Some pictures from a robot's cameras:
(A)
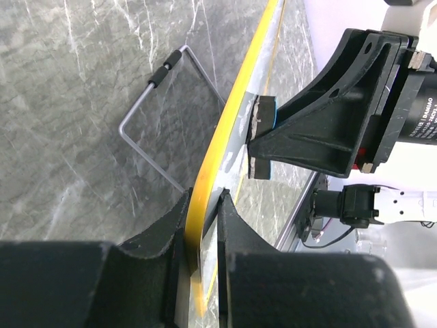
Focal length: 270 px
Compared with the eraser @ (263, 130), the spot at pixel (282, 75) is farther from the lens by thirty-one centimetres.
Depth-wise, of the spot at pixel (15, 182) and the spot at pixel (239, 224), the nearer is the spot at pixel (239, 224).
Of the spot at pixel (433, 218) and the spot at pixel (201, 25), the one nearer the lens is the spot at pixel (201, 25).
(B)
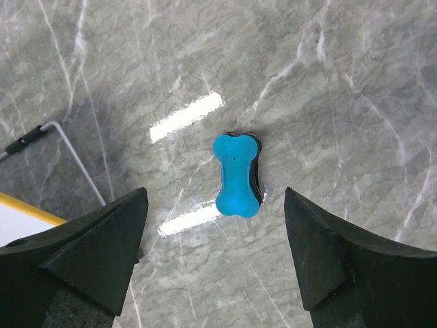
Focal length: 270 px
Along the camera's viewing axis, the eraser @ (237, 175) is twenty-three centimetres out.
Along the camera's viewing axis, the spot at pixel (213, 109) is twenty-four centimetres out.
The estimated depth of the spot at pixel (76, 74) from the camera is twenty-six centimetres.
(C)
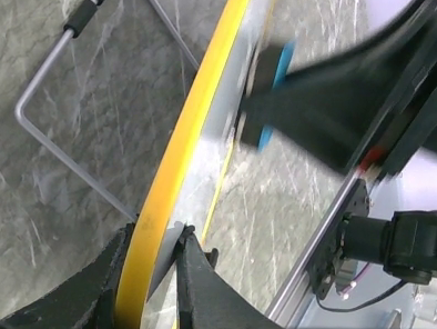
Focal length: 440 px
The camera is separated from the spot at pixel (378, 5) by sixty-nine centimetres.
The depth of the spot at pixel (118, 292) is ten centimetres.
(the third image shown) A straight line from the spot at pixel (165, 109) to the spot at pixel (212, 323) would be twenty-eight centimetres long.
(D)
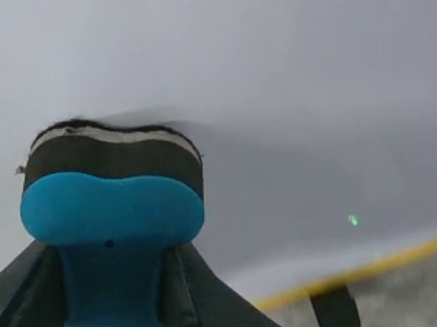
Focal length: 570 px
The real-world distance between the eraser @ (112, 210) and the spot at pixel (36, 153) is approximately two centimetres.
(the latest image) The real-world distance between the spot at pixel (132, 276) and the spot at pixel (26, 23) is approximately six centimetres.
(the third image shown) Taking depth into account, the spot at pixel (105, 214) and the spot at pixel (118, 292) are twenty-one centimetres apart.
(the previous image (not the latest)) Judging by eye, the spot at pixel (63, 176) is twenty-seven centimetres from the camera.
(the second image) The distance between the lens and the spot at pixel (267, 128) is twenty-three centimetres.
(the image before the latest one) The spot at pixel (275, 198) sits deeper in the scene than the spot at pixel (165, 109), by fifteen centimetres.
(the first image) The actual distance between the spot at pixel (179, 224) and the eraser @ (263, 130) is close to fourteen centimetres.
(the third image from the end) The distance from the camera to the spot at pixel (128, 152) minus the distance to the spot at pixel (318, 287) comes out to eighteen centimetres.
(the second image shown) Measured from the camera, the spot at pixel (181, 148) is twenty-five centimetres away.
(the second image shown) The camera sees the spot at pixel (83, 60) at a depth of twenty-six centimetres.
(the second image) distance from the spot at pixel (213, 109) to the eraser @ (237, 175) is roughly six centimetres
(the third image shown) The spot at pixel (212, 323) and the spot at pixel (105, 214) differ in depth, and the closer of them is the spot at pixel (212, 323).
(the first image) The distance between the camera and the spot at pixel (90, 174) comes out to twenty-three centimetres.
